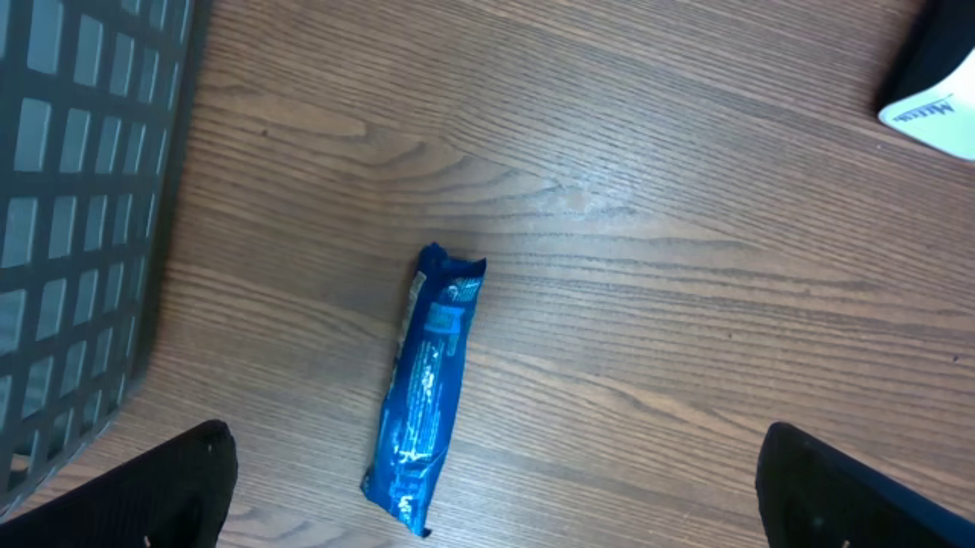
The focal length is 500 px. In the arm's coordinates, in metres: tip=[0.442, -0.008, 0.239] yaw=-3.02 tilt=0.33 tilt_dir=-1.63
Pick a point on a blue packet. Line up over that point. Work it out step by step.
Blue packet: at (448, 279)
Where the gripper would land: (466, 287)
Gap right in the picture ≈ -0.011 m
Gap up in the picture ≈ 0.004 m
Picture right, in the arm's axes = (cos(yaw), sin(yaw)) = (cos(-3.02), sin(-3.02)) = (-0.993, -0.121)
Picture up, in the arm's axes = (-sin(yaw), cos(yaw)) = (0.121, -0.993)
Move = gap right × picture right + gap up × picture up = -0.011 × (-0.993, -0.121) + 0.004 × (0.121, -0.993) = (0.011, -0.003) m
Goal = tip + move = (0.442, -0.008) + (0.011, -0.003) = (0.453, -0.011) m
Length of the move = √(0.011² + (-0.003)²) = 0.011 m
Lined up before moving (within 0.02 m)? 0.011 < 0.02, so yes
